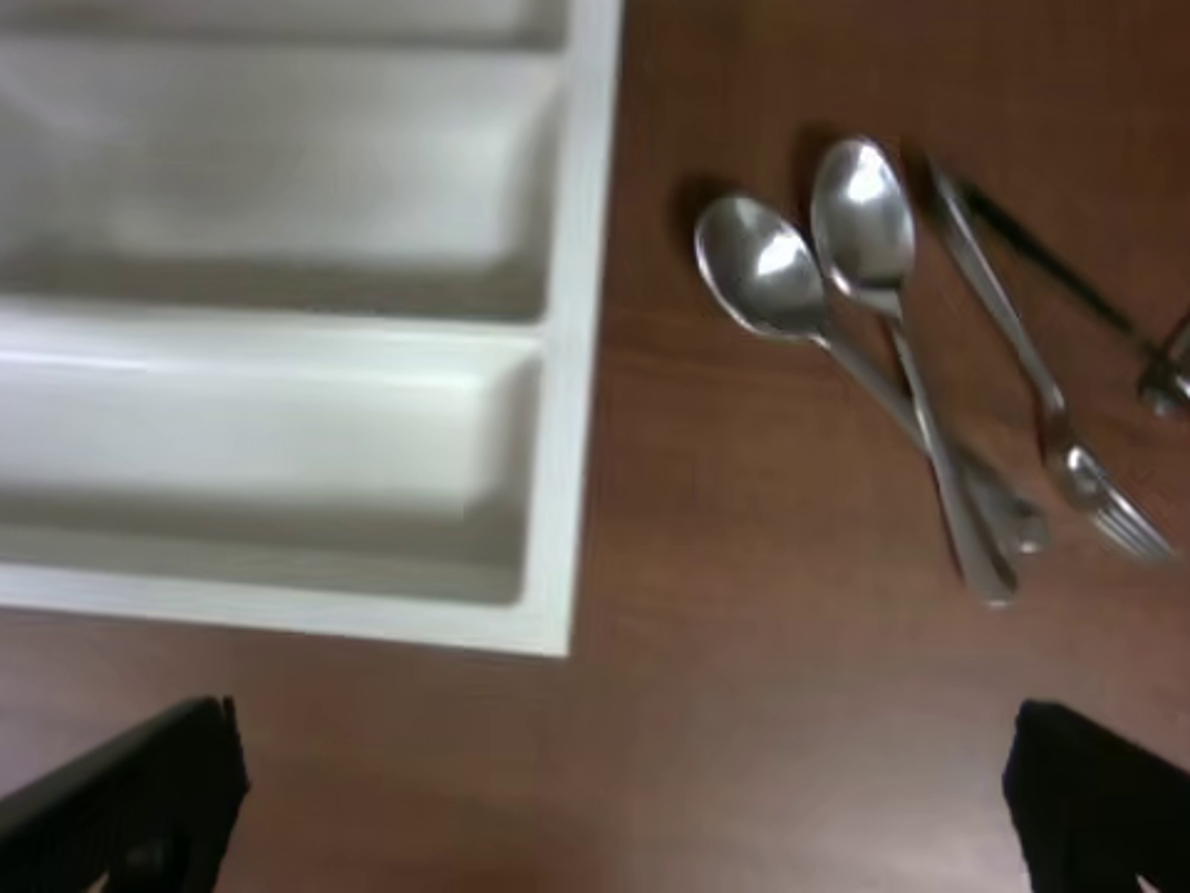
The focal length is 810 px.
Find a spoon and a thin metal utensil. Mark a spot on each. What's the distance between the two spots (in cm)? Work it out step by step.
Spoon: at (757, 261), depth ≈ 33.0 cm
Thin metal utensil: at (1087, 487), depth ≈ 32.8 cm
Offset in the image plane ≈ 16.4 cm
Depth offset = 33.0 - 32.8 = 0.2 cm
Straight-line distance = sqrt(offset in the image plane^2 + depth offset^2) = sqrt(16.4^2 + 0.2^2) = 16.4 cm
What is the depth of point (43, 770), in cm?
34.1
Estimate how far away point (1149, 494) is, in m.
0.327
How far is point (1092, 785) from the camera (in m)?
0.077
